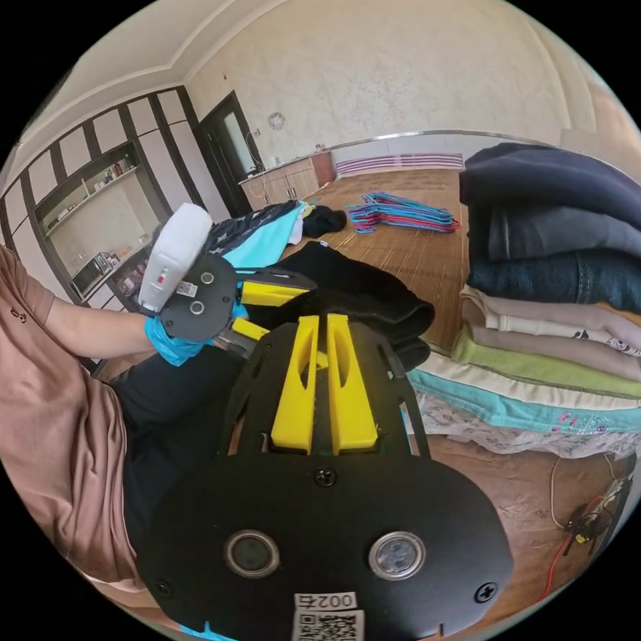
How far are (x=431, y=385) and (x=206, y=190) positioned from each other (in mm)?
4381

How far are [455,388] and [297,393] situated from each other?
0.343 meters

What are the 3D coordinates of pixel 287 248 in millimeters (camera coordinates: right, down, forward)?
(-144, -307, 834)

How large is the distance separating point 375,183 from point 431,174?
0.560m

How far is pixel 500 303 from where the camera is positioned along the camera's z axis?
20.6 centimetres

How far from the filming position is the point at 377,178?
65.90 inches

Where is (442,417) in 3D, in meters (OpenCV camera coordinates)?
(0.277, 0.223, 0.383)

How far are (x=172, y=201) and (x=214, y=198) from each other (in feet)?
2.748

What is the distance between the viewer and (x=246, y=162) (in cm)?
280.2

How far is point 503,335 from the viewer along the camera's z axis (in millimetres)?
233

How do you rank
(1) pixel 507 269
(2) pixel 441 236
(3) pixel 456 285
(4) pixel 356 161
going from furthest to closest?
(4) pixel 356 161 > (2) pixel 441 236 > (3) pixel 456 285 > (1) pixel 507 269

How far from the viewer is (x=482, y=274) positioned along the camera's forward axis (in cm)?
16.8

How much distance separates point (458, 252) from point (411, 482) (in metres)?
0.664

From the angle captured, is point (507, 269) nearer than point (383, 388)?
No

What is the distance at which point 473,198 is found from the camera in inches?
5.74

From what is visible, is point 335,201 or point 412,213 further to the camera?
point 335,201

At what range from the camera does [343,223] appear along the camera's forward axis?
823 millimetres

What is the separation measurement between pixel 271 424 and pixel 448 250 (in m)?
0.673

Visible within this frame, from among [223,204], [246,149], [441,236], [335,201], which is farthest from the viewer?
[223,204]

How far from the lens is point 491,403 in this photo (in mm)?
263

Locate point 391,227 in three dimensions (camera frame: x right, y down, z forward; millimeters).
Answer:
(282, -375, 740)

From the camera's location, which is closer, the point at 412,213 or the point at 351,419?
the point at 351,419

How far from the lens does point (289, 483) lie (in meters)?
0.043
